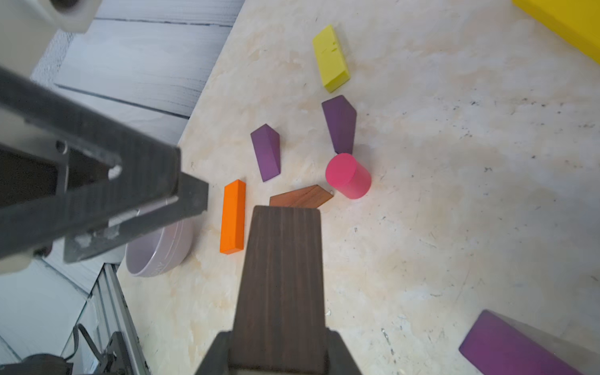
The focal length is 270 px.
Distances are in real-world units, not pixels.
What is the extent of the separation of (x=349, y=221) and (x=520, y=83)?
0.154 m

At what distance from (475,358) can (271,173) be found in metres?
0.239

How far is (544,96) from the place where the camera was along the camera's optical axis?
190 mm

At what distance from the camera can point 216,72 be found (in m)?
0.552

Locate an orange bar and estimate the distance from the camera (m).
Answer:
(232, 216), 0.330 m

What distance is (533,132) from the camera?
0.187 m

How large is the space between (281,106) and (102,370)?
0.442 meters

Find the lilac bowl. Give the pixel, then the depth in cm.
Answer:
(158, 249), 32.4 cm

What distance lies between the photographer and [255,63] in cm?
45.9

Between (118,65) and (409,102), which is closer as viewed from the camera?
(409,102)

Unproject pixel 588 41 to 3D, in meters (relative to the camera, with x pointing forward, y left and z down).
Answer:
(0.175, -0.172, -0.083)

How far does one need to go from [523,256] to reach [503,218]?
0.076 feet

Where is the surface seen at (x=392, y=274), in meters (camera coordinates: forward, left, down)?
(0.209, -0.069, 0.061)

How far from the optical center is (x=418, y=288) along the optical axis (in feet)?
0.644

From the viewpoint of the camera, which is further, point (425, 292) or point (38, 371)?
point (38, 371)

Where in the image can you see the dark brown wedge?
[279, 286]

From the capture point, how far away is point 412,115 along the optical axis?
24.3 centimetres

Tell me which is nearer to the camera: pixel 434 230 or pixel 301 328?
pixel 301 328

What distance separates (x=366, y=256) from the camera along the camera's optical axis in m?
0.226

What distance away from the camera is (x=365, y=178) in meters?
0.237
